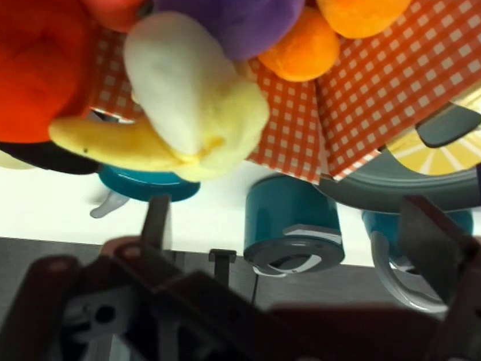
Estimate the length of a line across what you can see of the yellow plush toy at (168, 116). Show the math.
True size ≈ 7.0 cm
Edge pixels: (125, 167), (223, 53)
Size in the image = √((223 − 125)² + (167 − 53)²) = 150 px
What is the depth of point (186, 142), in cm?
18.2
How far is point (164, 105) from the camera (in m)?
0.172
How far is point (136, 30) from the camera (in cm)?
17.7
